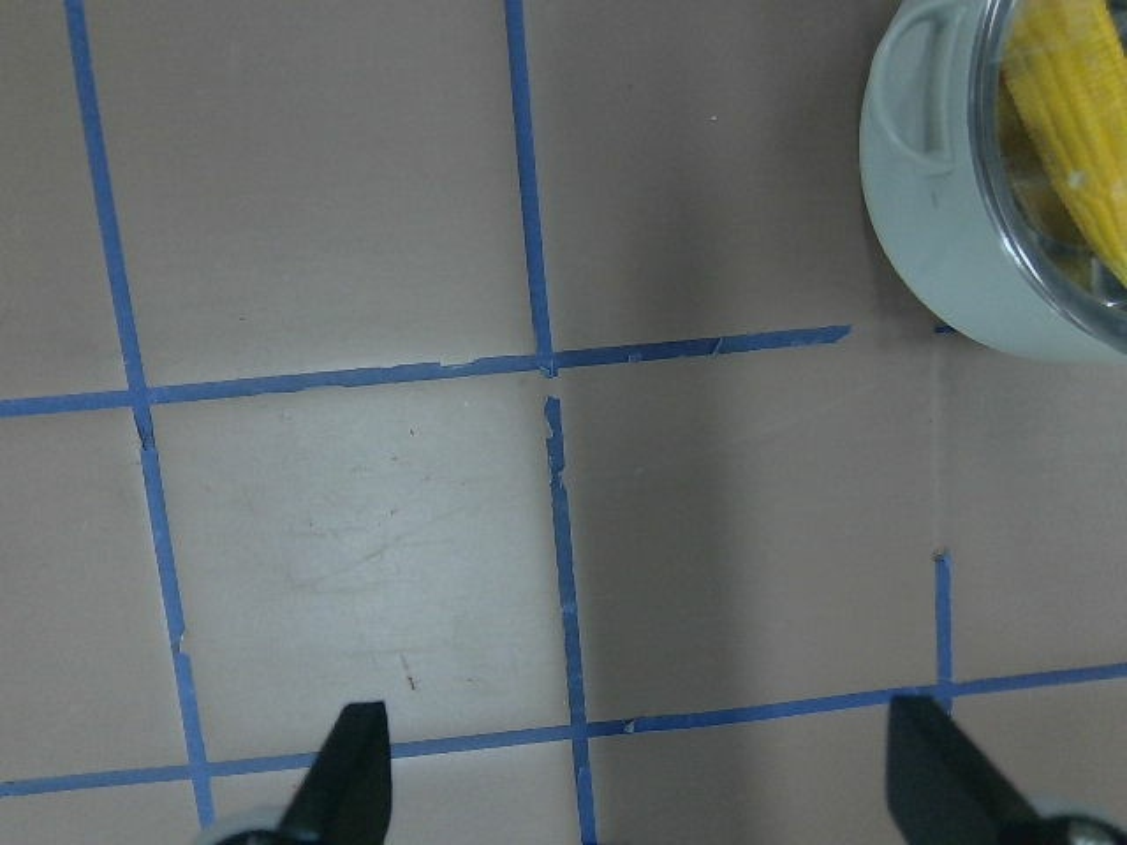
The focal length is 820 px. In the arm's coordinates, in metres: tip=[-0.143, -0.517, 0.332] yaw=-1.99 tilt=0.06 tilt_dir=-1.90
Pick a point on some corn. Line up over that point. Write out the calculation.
Corn: pixel (1062, 62)
Spot straight below the gripper: (558, 461)
Gap right in the image ~ 0.240 m
Gap up in the image ~ 0.199 m
Image right, in the arm's axes = (cos(yaw), sin(yaw)) = (cos(-1.99), sin(-1.99)) = (-0.407, -0.913)
Image up, in the arm's axes = (-sin(yaw), cos(yaw)) = (0.913, -0.407)
Move = gap right * image right + gap up * image up = 0.240 * (-0.407, -0.913) + 0.199 * (0.913, -0.407) = (0.084, -0.300) m
Goal = tip + move = (-0.143, -0.517) + (0.084, -0.300) = (-0.059, -0.817) m
Length of the move = sqrt(0.084**2 + (-0.300)**2) = 0.312 m
Lined up before the move (within 0.02 m)? 0.312 >= 0.02, so no
